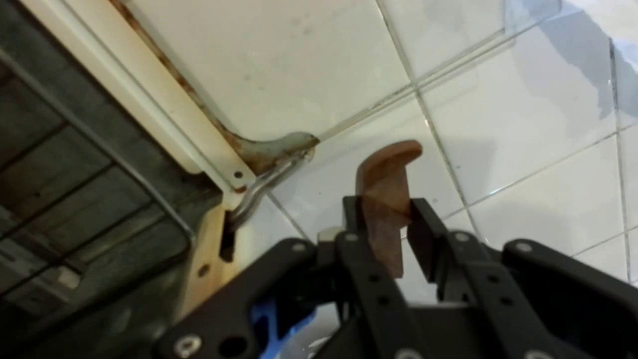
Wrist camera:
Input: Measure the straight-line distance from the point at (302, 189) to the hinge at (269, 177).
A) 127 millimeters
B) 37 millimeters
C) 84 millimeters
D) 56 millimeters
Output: D
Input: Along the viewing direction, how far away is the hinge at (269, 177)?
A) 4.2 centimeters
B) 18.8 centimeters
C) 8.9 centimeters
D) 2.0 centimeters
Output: B
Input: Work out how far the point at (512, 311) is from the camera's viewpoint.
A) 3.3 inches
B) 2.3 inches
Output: A
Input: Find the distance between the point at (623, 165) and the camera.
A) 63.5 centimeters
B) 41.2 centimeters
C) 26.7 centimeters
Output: C
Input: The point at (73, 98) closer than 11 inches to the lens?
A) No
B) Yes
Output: B
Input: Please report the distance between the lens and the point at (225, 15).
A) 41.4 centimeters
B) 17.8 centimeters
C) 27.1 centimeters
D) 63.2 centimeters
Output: B
